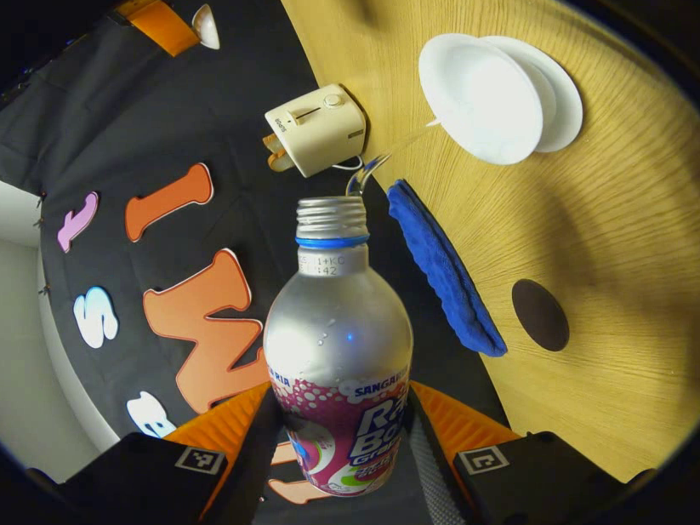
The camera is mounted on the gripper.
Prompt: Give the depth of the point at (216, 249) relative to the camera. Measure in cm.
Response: 55.9 cm

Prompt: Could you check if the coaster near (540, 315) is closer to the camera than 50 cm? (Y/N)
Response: Y

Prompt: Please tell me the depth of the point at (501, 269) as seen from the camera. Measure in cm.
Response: 29.1 cm

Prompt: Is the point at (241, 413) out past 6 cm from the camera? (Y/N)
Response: Y

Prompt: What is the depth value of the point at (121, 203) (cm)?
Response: 55.8 cm

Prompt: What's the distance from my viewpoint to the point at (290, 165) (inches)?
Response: 21.3 in

